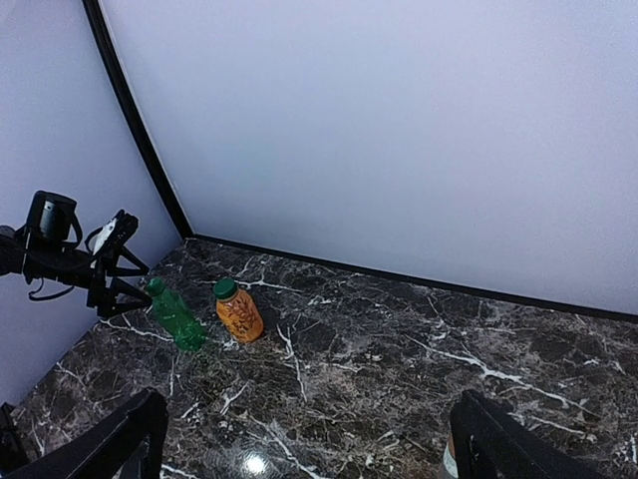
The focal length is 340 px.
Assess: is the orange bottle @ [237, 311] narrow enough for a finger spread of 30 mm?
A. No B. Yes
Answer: A.
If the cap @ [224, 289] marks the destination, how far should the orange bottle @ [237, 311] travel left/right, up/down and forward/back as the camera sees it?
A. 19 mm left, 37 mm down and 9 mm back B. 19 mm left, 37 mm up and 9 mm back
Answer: B.
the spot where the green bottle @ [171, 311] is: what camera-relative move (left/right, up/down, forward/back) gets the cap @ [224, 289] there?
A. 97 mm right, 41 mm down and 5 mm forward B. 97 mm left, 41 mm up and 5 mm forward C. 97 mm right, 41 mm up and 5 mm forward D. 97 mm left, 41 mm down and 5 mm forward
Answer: D.
